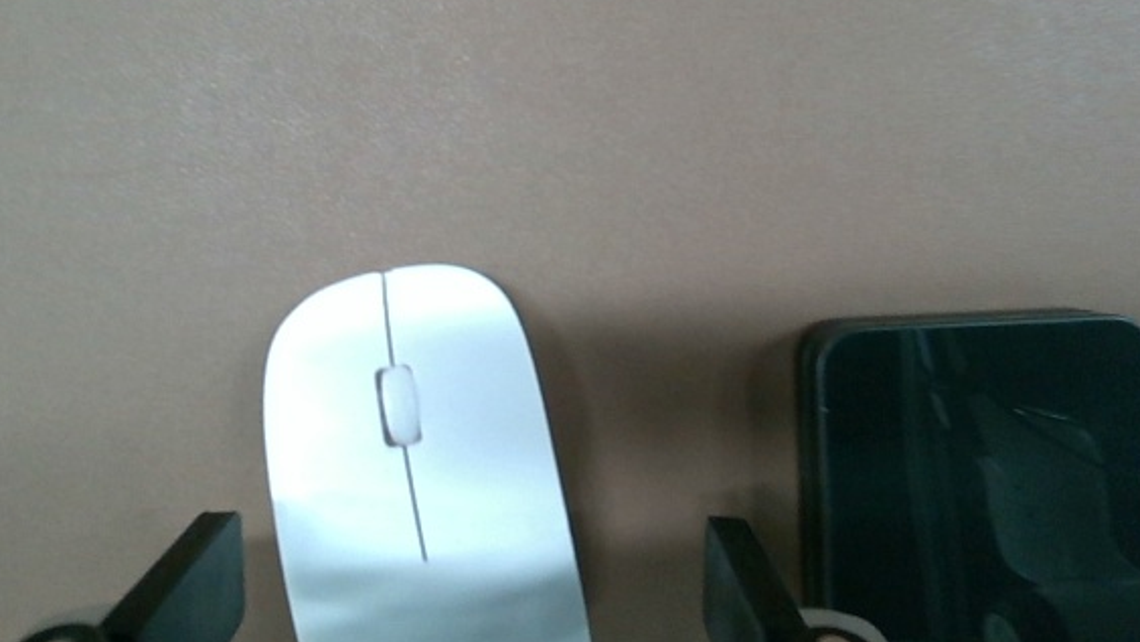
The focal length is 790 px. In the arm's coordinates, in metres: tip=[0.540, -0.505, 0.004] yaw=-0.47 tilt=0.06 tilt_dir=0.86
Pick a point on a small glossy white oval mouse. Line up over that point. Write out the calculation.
Small glossy white oval mouse: pixel (424, 505)
Where the gripper would land: (475, 534)
Offset right in the image ≈ -0.010 m
Offset up in the image ≈ 0.009 m
Image right, in the arm's axes = (cos(yaw), sin(yaw)) = (cos(-0.47), sin(-0.47)) = (0.892, -0.453)
Image up, in the arm's axes = (-sin(yaw), cos(yaw)) = (0.453, 0.892)
Move = offset right · image right + offset up · image up = -0.010 · (0.892, -0.453) + 0.009 · (0.453, 0.892) = (-0.005, 0.013) m
New position = tip + move = (0.540, -0.505) + (-0.005, 0.013) = (0.535, -0.492) m
Length of the move = √((-0.005)² + 0.013²) = 0.014 m
Lined up already (within 0.02 m)? 0.014 < 0.02, so yes
